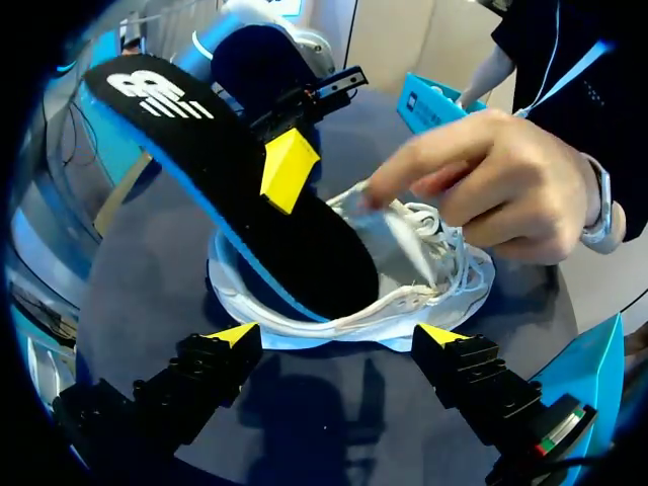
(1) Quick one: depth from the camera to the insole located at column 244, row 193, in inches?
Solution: 3.2
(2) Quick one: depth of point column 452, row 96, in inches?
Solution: 19.5
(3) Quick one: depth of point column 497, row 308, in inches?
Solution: 9.2
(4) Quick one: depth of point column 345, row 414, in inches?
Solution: 6.1
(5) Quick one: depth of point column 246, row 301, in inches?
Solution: 4.4
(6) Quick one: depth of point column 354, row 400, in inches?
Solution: 6.5
